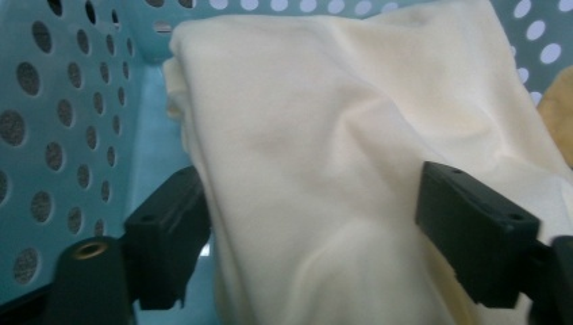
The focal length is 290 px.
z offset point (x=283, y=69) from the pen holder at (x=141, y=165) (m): Not found.
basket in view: Yes.
